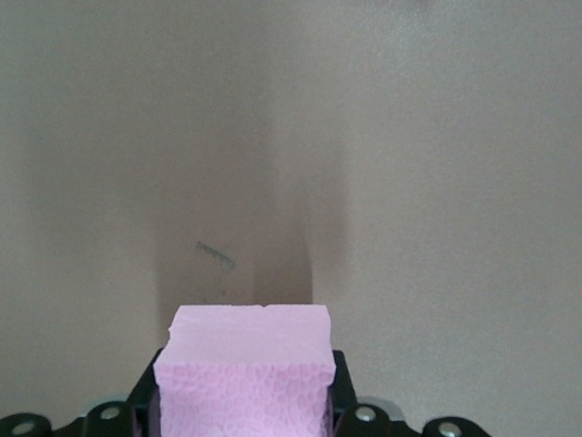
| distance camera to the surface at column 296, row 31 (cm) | 20.5 |
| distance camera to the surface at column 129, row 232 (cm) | 21.1 |
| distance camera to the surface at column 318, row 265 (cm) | 20.9 |
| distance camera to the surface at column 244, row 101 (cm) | 20.7 |
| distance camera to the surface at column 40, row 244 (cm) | 21.2 |
